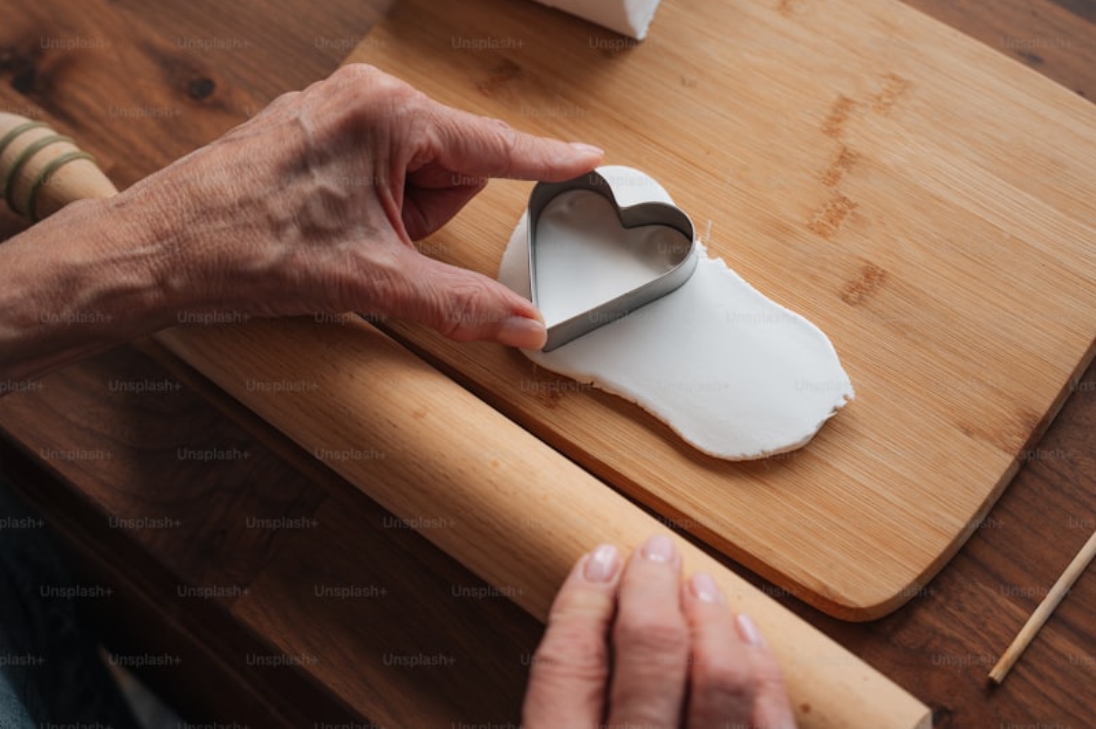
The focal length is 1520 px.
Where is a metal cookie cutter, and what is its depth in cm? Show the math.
Position in the image: (626, 221)
Edge pixels: (537, 304), (676, 206)
Size in pixels = √((676 - 537)² + (304 - 206)²) = 170 px
Physical size ≈ 6.3 cm
Depth = focal length × physical size / size in pixels = 1520 × 6.3 / 170 = 56.3 cm
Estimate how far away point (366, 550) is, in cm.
57.0
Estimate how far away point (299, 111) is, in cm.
55.4
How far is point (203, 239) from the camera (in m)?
0.54
